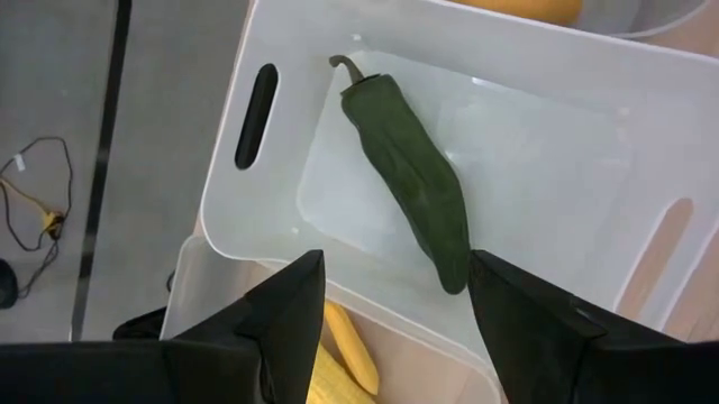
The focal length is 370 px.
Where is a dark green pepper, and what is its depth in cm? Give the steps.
Pixel: (410, 185)
Edge pixels: (384, 181), (438, 150)
Apparent span = sqrt((438 - 384)**2 + (181 - 150)**2) = 62 px
Actual span ~ 3.3 cm
Distance = focal length * actual span / apparent span = 370 * 3.3 / 62 = 19.7 cm
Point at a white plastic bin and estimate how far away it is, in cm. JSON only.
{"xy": [584, 147], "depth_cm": 19.2}
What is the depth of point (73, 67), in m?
1.55
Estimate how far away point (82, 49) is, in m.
1.52
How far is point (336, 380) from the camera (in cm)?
22.8
